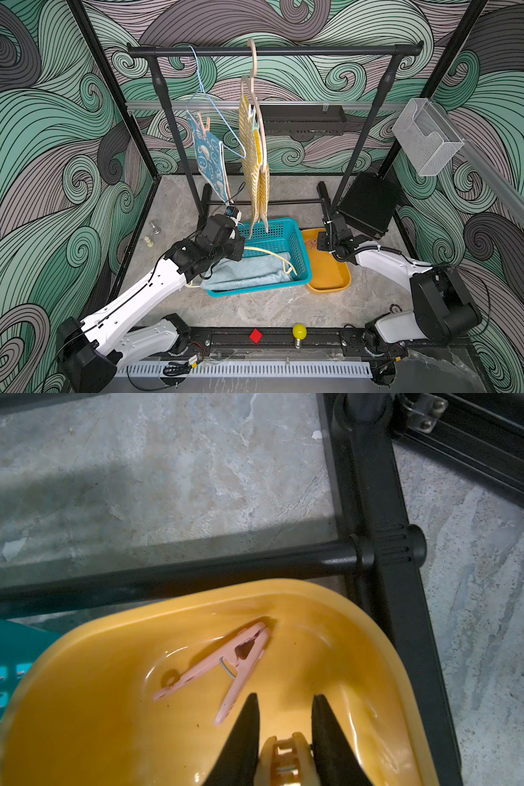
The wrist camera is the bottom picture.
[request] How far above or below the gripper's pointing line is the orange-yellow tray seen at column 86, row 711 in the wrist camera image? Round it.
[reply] 1 inch down
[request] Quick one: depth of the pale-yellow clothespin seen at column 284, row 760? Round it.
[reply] 3 inches
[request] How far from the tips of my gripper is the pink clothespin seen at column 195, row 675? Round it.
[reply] 3 inches
